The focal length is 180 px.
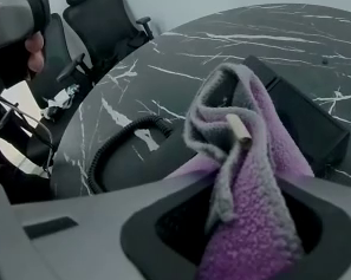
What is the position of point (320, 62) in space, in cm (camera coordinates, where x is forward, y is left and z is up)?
(21.1, -23.9, 12.0)

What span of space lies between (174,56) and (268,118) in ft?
1.273

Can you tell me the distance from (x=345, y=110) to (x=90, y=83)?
1458 millimetres

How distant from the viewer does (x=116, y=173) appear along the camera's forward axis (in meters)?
0.290

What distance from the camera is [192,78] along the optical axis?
33.6 centimetres

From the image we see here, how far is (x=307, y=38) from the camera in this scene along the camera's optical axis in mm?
252

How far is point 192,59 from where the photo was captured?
37.9 cm

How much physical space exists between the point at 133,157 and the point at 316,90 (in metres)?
0.290

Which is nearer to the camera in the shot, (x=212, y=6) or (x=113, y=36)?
(x=212, y=6)

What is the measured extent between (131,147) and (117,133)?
38mm

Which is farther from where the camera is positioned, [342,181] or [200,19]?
[200,19]

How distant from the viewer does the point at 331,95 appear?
0.178 m

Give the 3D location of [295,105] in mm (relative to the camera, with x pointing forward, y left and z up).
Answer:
(106, -83, 20)

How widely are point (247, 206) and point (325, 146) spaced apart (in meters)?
0.065

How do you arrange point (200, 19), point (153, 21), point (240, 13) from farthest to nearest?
1. point (153, 21)
2. point (200, 19)
3. point (240, 13)

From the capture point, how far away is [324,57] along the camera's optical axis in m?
0.211

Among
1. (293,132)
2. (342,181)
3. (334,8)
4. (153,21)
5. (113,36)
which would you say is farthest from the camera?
(113,36)

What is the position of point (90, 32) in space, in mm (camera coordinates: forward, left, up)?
(1328, 758, 803)

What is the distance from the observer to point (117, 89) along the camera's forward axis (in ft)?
1.440

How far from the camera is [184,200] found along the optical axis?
8.2 cm

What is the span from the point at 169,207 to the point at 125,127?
0.260 metres

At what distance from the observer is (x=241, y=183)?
3.09 inches

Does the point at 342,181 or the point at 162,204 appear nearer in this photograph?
the point at 162,204
